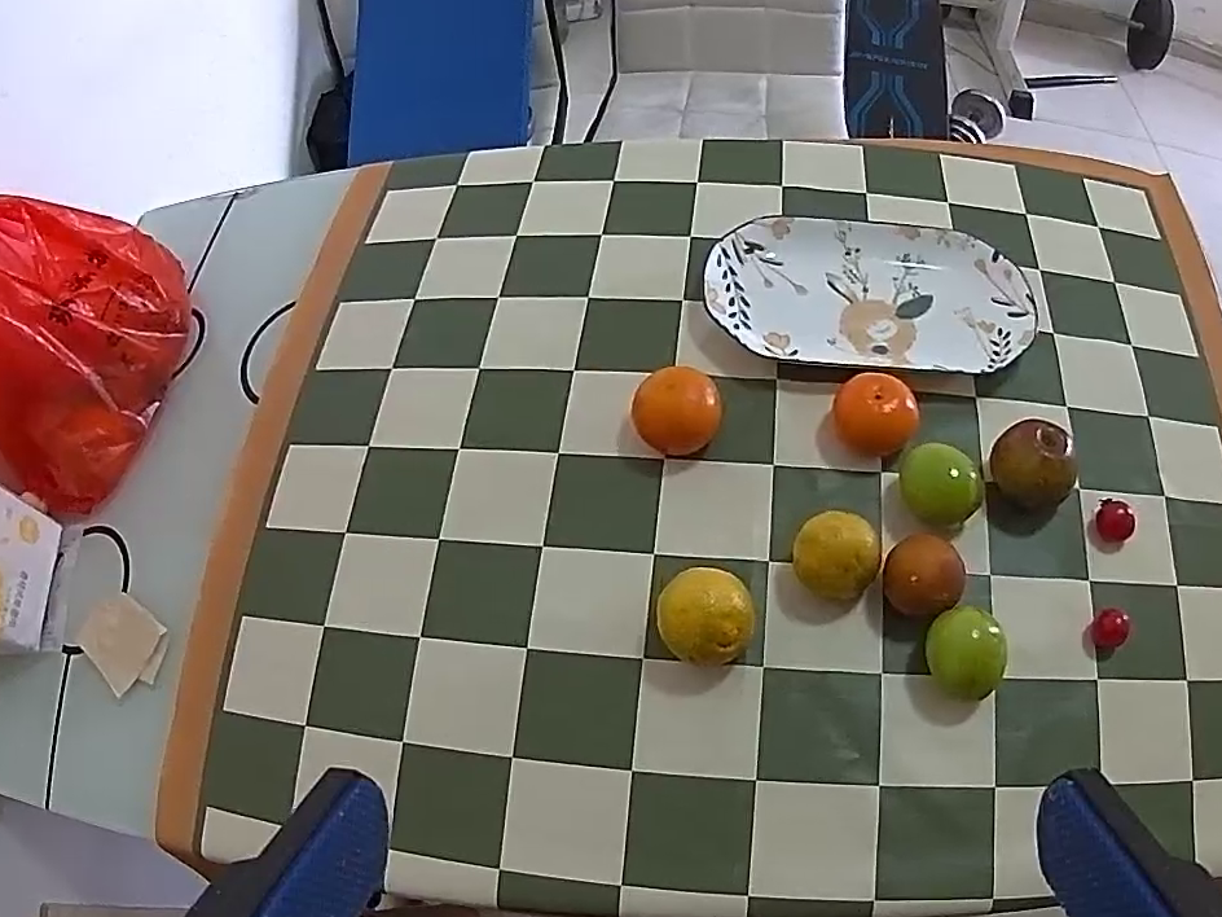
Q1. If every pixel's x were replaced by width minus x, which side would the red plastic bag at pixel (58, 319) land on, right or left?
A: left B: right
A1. B

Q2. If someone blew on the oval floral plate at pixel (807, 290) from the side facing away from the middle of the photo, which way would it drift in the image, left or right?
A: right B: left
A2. B

